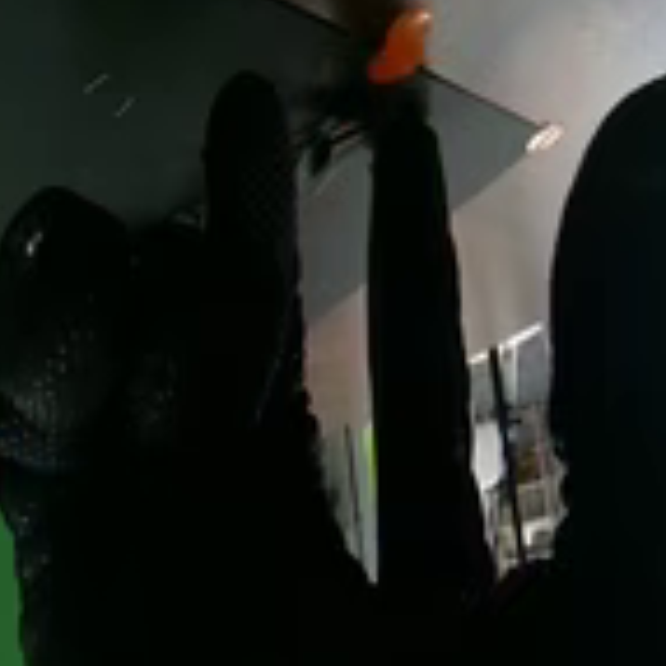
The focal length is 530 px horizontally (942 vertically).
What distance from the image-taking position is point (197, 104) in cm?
14.1

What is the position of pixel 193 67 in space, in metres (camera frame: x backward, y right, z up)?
(-0.131, -0.036, 0.039)

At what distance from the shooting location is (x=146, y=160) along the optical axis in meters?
0.153

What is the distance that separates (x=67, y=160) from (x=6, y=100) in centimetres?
2.3

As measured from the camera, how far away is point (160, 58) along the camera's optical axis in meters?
0.125

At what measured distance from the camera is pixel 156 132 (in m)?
0.146

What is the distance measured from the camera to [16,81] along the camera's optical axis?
0.118 meters

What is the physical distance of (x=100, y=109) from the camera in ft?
0.435

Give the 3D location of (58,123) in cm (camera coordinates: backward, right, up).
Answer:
(-13.2, -7.3, 3.1)

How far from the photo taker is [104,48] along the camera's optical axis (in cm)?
11.9

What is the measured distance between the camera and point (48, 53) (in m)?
0.115

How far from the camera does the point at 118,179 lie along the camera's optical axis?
0.513 feet

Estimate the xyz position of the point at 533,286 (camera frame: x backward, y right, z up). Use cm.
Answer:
(-37.5, 13.6, 1.9)
